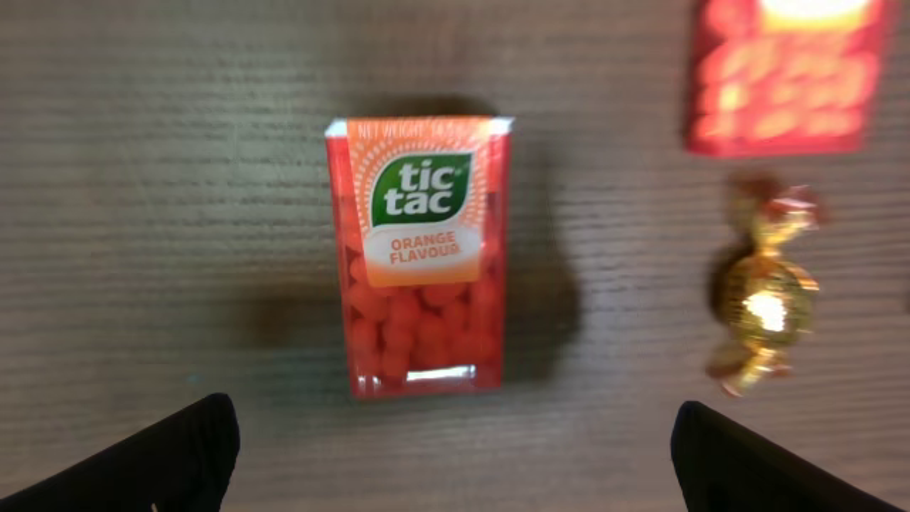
Input: Moving the orange mint box @ (420,278) toward the gold candy @ (764,307): is that a move to the left or to the right in this view?
Output: right
Input: If the camera-carrying gripper advances 7 cm, do the fingertips travel past the point even with the gold candy @ (764,307)? True or false?
Output: true
